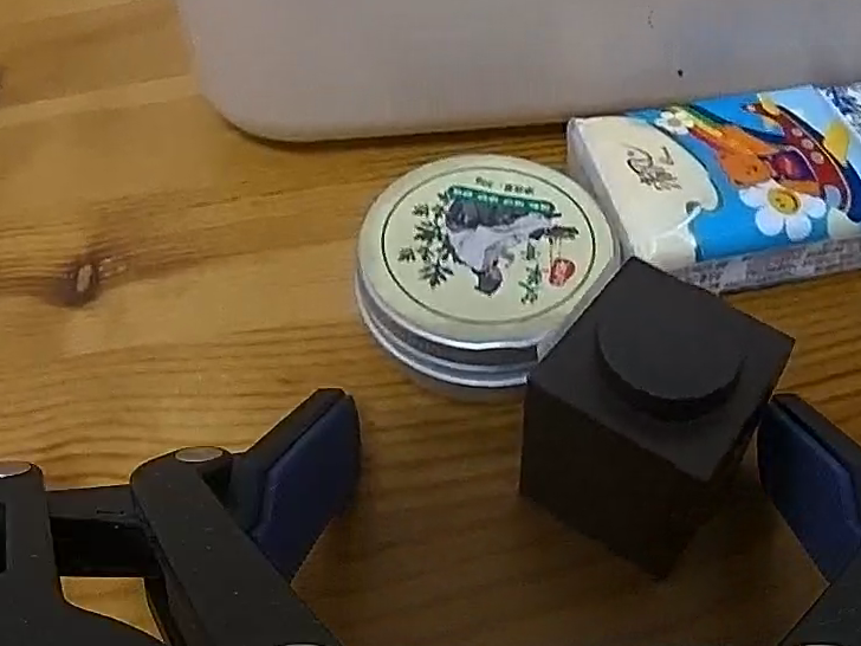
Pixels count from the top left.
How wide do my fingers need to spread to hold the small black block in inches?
Just about 1.2 inches.
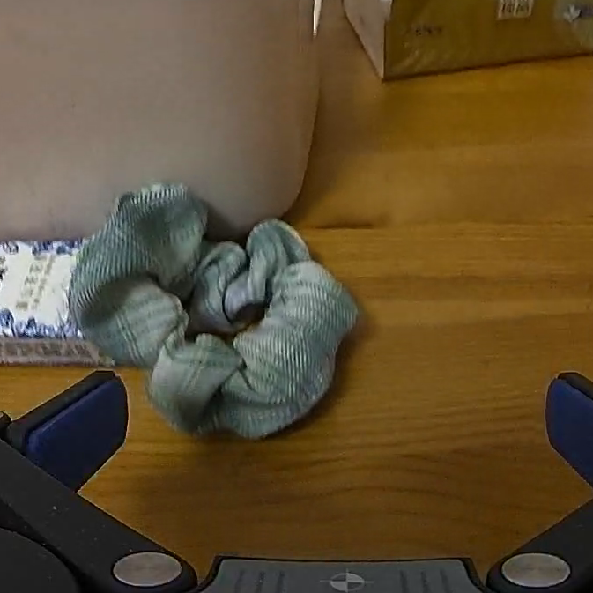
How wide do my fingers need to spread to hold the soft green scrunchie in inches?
Just about 3.1 inches.
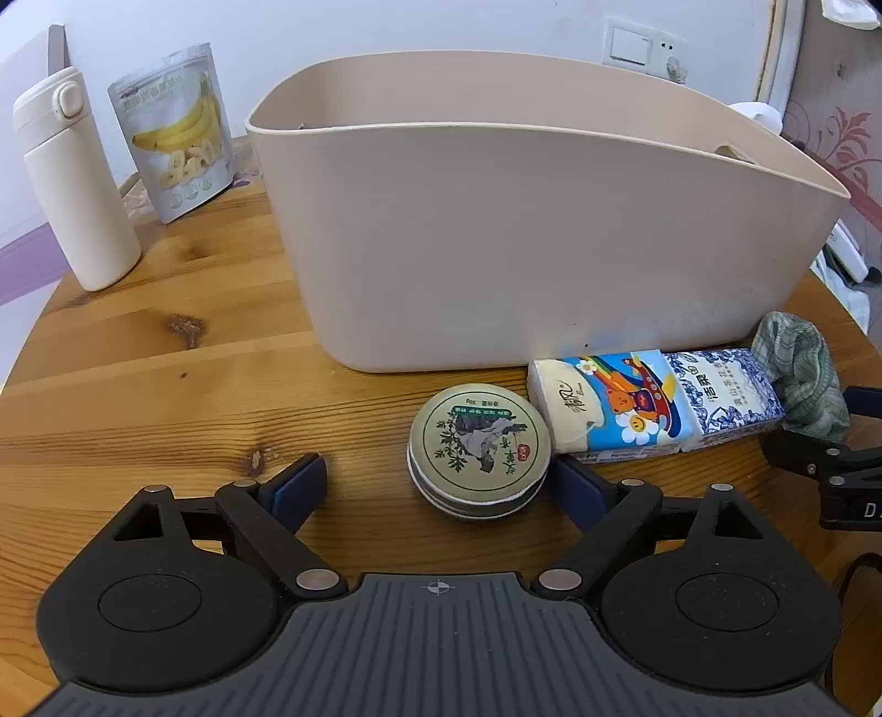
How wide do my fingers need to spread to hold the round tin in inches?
Just about 2.0 inches.
